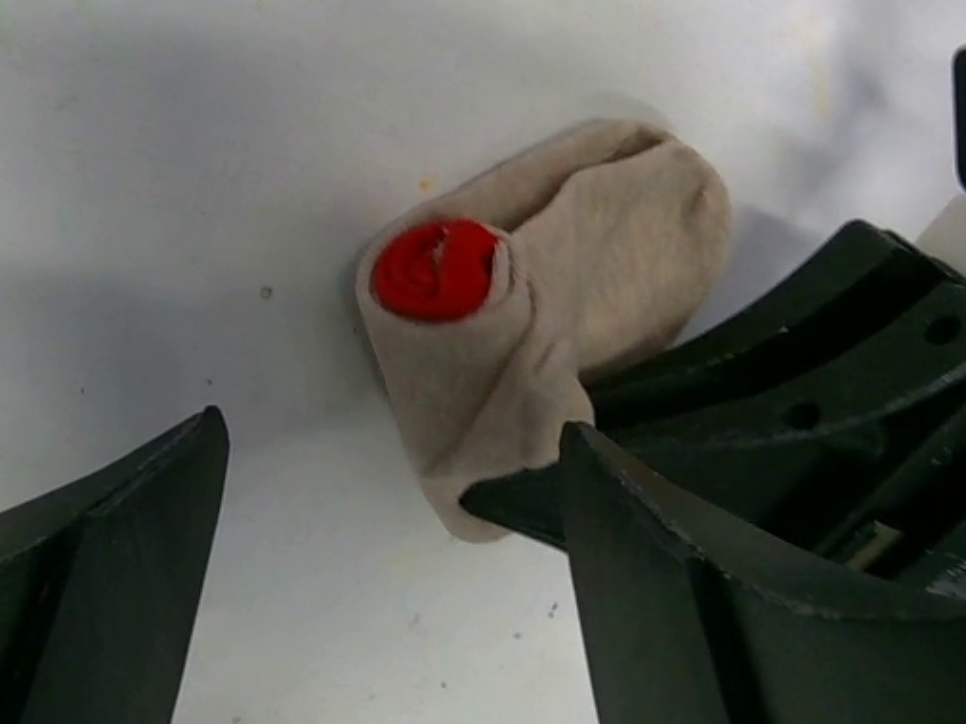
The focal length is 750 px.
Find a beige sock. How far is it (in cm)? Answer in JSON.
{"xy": [608, 216], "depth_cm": 19.0}
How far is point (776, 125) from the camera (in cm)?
22.5
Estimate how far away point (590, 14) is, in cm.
17.5
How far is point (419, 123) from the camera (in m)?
0.163
